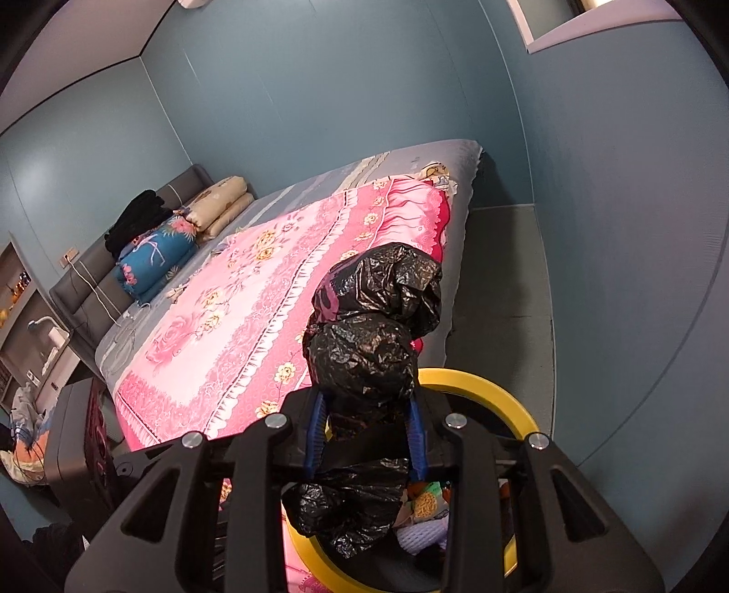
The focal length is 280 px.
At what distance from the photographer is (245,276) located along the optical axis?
3.006 feet

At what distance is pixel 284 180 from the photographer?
1.990m

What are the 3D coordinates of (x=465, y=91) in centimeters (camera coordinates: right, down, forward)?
(51.6, -106.6, 111.0)

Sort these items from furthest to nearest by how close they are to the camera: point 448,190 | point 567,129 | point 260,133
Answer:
point 260,133
point 448,190
point 567,129

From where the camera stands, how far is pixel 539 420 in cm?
63.5

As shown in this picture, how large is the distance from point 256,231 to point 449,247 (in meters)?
0.923

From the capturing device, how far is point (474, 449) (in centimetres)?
6.6

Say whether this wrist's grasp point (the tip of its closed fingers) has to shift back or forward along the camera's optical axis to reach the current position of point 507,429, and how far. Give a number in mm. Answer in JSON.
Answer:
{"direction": "forward", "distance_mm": 109}

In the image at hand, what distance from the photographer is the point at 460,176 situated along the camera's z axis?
3.210ft

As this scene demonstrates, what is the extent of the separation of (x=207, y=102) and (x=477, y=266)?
2.377m

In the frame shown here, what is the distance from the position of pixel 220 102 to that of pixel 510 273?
2.336m

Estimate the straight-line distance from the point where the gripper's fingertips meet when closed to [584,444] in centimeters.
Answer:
45.3

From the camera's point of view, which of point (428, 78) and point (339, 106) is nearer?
point (428, 78)

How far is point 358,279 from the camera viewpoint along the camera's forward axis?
0.115 meters

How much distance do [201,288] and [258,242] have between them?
323mm

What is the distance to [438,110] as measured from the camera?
1.248 m

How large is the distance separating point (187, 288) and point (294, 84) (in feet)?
4.588

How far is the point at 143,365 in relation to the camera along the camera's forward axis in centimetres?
81.5

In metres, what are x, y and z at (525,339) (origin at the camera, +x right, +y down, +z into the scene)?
(0.546, 0.147, 0.849)

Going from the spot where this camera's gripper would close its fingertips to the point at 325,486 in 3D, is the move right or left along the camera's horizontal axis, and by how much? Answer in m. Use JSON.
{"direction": "left", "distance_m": 0.028}

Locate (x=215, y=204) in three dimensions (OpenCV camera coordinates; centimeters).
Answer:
(-113.8, -69.3, 180.7)

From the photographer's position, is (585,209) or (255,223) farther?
(255,223)

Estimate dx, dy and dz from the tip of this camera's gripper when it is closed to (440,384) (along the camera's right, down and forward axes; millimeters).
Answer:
(81, 61, 164)

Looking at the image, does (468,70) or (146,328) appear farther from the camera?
(146,328)

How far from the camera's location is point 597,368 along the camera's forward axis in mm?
315

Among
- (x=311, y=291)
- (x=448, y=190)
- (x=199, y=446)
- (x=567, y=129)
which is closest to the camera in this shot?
(x=199, y=446)

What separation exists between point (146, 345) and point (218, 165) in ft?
6.106
